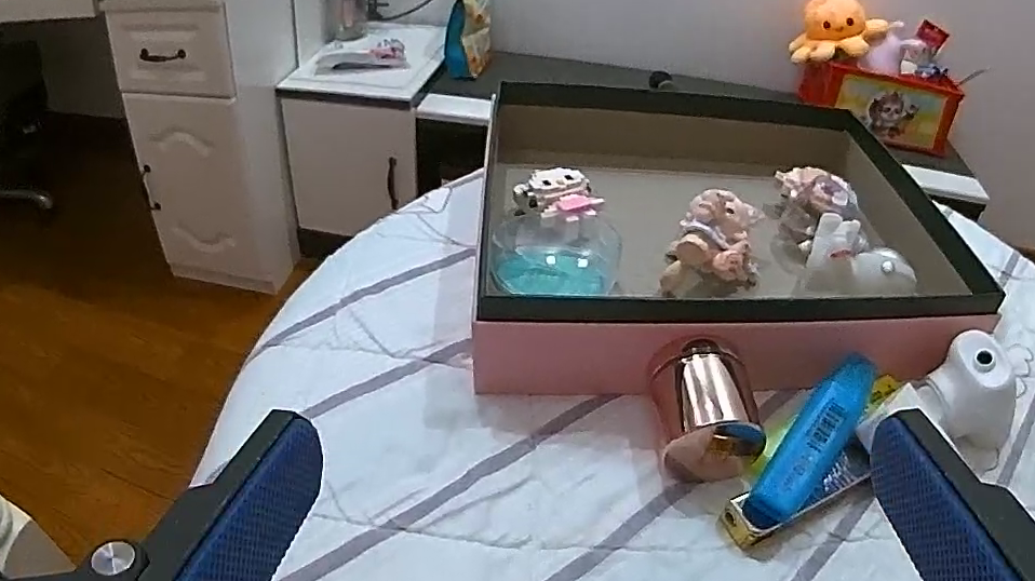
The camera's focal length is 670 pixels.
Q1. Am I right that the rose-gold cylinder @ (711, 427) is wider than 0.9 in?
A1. yes

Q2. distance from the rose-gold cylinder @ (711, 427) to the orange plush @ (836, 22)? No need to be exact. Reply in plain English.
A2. In the real scene, the rose-gold cylinder @ (711, 427) and the orange plush @ (836, 22) are separated by 48 in, point to point.

